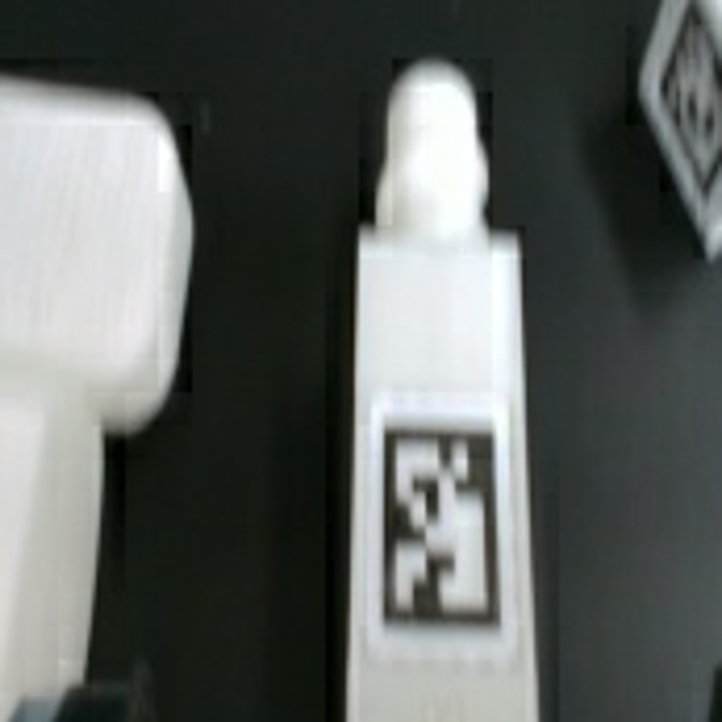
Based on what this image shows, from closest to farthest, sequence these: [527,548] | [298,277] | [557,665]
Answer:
[527,548], [557,665], [298,277]

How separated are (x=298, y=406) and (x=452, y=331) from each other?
0.143ft

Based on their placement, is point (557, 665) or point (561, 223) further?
point (561, 223)

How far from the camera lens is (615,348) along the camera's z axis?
150mm

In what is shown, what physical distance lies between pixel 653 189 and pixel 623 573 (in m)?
0.06

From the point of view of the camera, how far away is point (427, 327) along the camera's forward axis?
12.0 cm

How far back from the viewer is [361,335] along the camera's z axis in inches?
4.73

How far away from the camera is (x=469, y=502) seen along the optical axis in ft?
0.36

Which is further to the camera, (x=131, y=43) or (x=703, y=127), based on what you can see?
(x=131, y=43)

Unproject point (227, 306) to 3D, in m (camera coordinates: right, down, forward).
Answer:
(-0.031, -0.007, 0.156)

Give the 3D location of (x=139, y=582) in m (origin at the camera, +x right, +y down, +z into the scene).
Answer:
(-0.046, 0.026, 0.140)

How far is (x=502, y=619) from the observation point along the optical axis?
10.6cm

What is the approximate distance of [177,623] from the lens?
13.8 centimetres

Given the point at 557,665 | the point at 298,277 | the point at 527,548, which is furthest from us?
the point at 298,277

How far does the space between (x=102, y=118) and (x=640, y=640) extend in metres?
0.13

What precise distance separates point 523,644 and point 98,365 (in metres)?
0.08

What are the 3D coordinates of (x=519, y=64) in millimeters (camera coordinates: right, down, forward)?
(41, -43, 170)

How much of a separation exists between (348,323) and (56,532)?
0.06m

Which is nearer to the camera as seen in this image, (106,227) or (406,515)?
(406,515)

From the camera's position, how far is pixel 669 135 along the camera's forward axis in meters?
0.16

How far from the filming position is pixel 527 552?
0.11 metres

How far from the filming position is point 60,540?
12.4 centimetres

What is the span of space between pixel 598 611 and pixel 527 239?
52 mm
